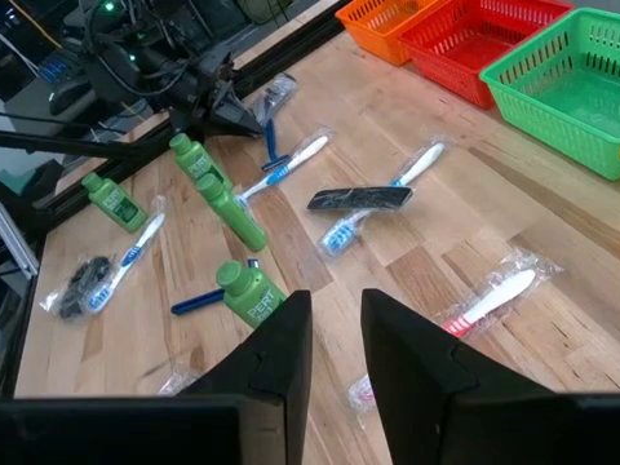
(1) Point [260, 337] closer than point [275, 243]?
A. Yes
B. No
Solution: A
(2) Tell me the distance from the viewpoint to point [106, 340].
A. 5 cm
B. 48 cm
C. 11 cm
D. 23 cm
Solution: B
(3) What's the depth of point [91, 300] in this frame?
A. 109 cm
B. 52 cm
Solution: B
